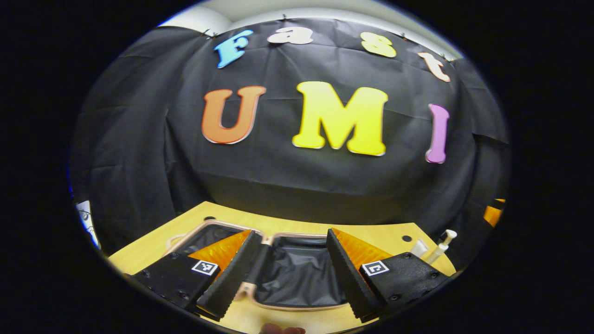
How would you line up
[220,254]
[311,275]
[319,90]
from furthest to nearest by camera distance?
[319,90]
[311,275]
[220,254]

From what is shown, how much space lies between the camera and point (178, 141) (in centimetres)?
54.7

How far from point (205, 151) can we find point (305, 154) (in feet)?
1.409

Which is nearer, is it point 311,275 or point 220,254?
point 220,254

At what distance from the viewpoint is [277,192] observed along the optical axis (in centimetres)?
54.3

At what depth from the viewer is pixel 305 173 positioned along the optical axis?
1.685 ft

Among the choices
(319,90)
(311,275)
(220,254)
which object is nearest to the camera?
(220,254)

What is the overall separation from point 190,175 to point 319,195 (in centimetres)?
60.9

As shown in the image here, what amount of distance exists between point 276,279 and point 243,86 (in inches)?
29.21

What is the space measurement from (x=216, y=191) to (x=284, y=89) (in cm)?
55.9

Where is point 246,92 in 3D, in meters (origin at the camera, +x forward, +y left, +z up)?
(0.482, 0.196, 0.339)

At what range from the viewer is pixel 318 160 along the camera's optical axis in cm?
49.9

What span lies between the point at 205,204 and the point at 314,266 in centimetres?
56.3

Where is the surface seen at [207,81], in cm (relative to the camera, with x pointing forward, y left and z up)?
(49.0, 42.8, 47.3)

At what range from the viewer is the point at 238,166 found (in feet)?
1.781

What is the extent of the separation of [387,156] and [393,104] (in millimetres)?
230

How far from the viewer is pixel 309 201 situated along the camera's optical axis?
53.5cm

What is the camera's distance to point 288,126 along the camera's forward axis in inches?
19.33

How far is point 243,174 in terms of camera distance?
54.6cm

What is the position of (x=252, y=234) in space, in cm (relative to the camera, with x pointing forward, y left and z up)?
(12.3, 4.2, -7.2)

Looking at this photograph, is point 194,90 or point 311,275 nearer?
point 311,275

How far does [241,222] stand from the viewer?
1.673 ft

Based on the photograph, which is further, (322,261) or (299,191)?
(299,191)
